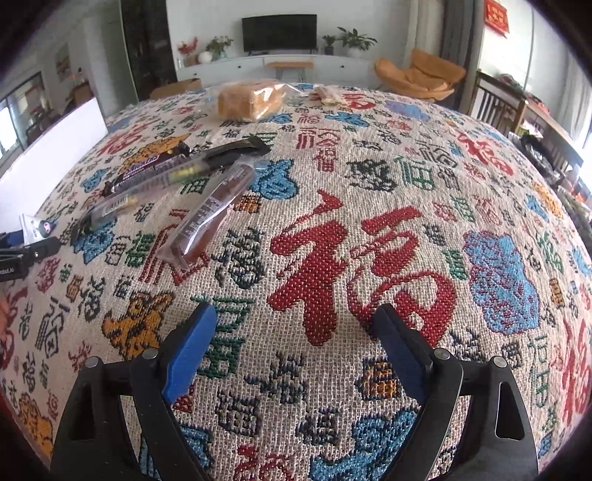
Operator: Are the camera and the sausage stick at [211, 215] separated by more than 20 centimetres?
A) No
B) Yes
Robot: A
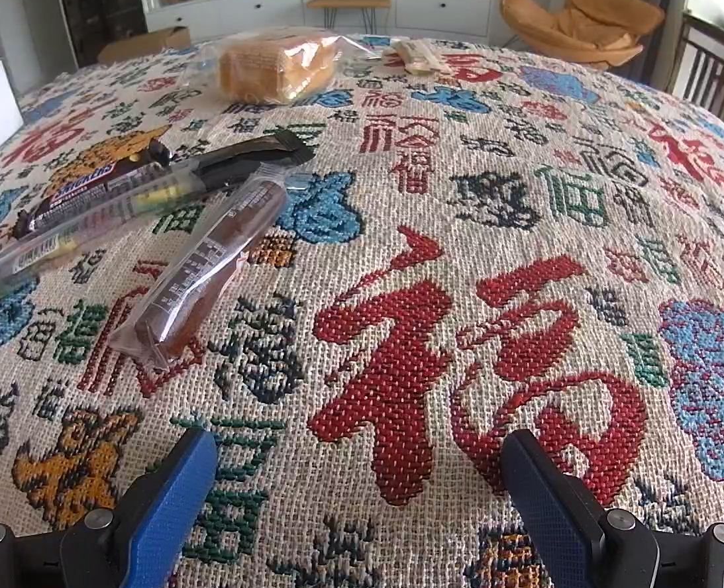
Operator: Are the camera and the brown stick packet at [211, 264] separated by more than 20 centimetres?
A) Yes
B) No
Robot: B
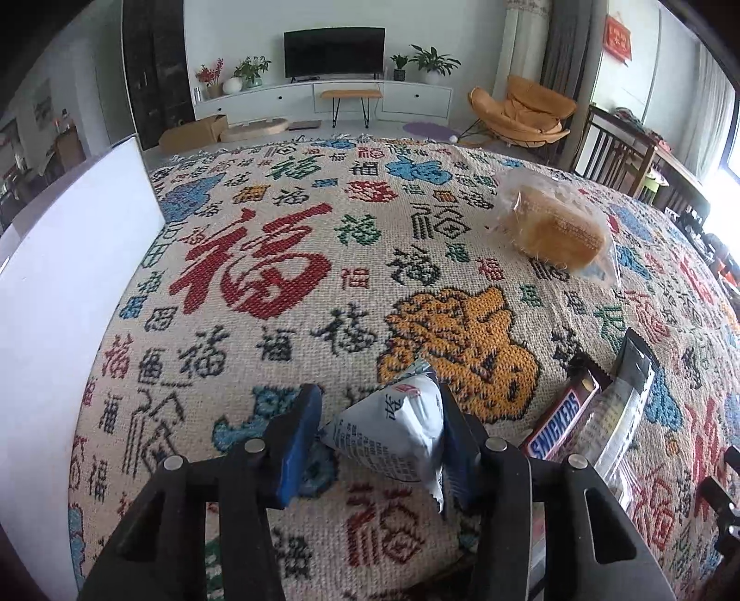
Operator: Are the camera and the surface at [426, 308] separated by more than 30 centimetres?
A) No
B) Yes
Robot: A
